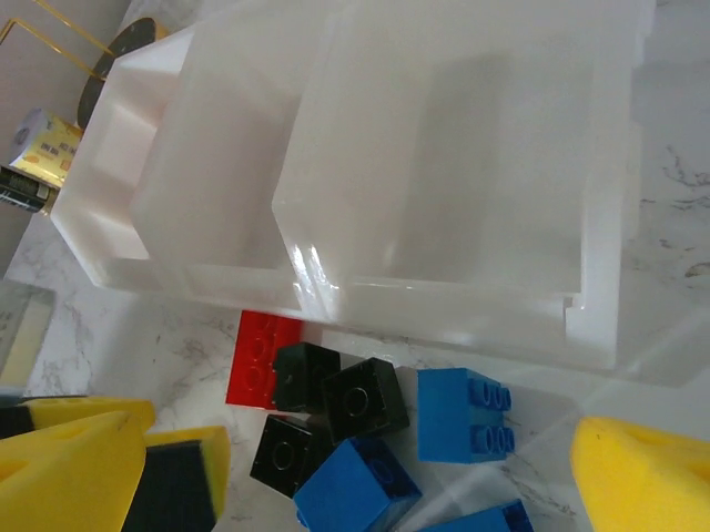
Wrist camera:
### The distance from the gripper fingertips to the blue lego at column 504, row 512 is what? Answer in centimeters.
9 centimeters

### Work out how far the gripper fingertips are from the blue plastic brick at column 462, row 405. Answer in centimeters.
7 centimeters

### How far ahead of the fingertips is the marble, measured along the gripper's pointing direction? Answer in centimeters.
20 centimeters

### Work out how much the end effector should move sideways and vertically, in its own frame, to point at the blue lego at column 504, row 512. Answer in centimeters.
right by 5 centimeters, down by 7 centimeters

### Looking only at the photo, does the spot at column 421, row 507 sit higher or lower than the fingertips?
lower

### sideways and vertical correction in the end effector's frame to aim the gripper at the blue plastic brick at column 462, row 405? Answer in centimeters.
right by 4 centimeters, down by 3 centimeters

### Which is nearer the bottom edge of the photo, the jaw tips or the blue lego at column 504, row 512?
the blue lego at column 504, row 512

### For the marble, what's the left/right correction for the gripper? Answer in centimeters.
left by 15 centimeters

